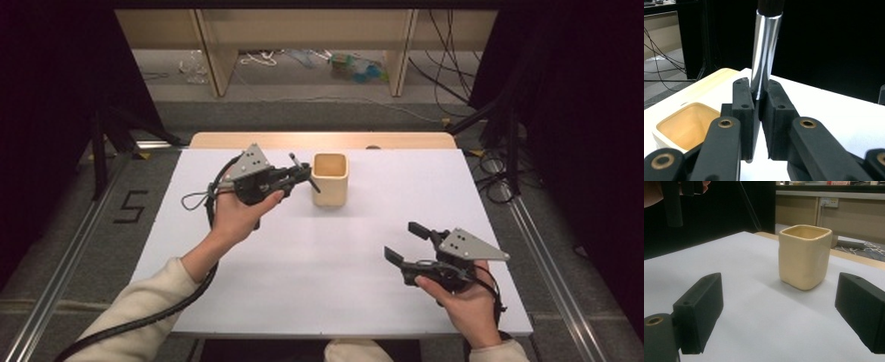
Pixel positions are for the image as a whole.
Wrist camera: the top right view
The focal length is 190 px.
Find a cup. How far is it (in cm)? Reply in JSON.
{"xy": [685, 127], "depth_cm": 28.2}
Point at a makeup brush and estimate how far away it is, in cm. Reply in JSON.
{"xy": [765, 50], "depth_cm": 7.7}
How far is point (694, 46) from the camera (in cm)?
147.6
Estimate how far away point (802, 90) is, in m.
0.516
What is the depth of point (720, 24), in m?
1.374
